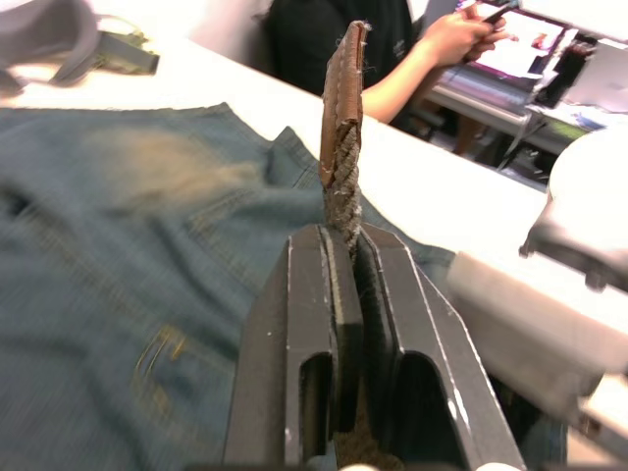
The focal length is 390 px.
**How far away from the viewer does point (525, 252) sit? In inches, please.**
5.9 inches

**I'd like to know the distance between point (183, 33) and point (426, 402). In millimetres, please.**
757 millimetres

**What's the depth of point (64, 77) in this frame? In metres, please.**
0.432 metres

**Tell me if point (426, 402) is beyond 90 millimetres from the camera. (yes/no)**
no

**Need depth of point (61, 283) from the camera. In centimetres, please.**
22.0 centimetres

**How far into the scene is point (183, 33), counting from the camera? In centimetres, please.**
67.0 centimetres

